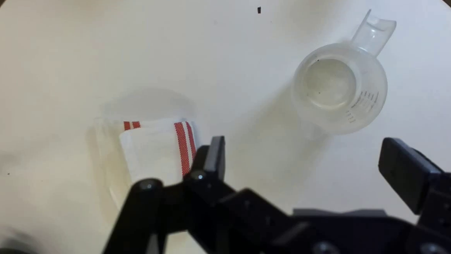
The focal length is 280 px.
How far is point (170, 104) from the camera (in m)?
0.40
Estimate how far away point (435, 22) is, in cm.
30.8
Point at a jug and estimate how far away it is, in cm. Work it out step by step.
Position in the image: (339, 81)
Opposite edges: (297, 68), (386, 80)
Span in the image = √((386 - 297)² + (80 - 68)²) = 90 px
Real span ≈ 10.2 cm
Depth = focal length × real span / span in the image = 280 × 10.2 / 90 = 31.7 cm
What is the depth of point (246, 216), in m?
0.09
